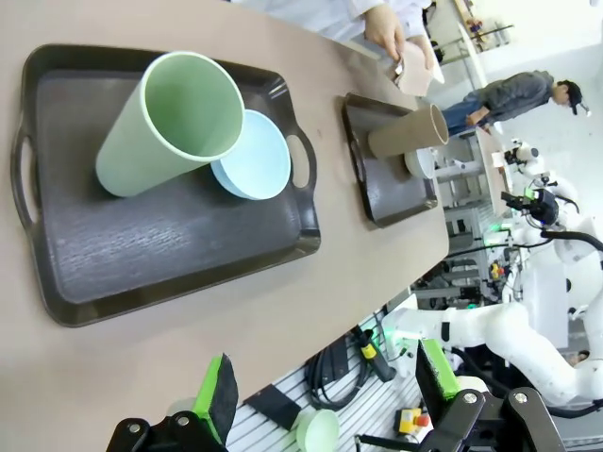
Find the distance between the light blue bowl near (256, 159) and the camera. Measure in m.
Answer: 0.405 m
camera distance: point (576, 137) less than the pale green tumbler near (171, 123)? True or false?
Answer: false
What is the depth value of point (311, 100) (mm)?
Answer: 603 mm
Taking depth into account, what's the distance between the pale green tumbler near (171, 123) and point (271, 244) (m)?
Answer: 0.230 m
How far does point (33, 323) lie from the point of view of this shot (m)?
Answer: 0.239 m
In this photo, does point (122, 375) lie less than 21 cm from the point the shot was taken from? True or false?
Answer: false
